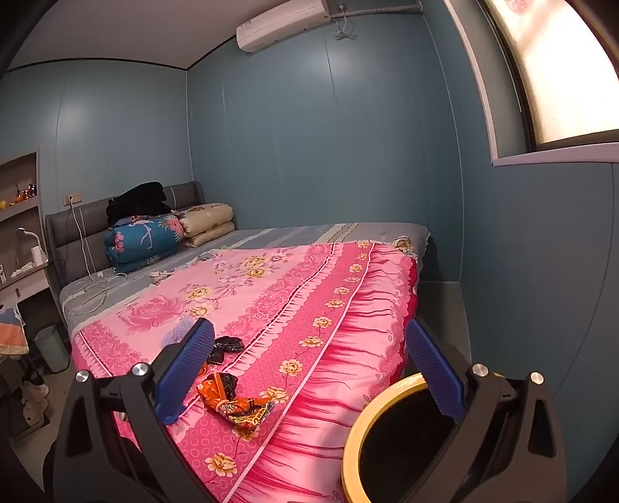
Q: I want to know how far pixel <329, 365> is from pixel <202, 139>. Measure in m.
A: 2.75 m.
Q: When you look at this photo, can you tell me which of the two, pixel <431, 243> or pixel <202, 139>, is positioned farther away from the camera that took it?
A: Pixel <202, 139>.
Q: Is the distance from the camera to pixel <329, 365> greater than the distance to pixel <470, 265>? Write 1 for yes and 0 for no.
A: 0
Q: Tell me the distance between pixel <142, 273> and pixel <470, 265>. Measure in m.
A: 2.10 m.
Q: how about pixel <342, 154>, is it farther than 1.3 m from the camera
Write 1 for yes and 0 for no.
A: 1
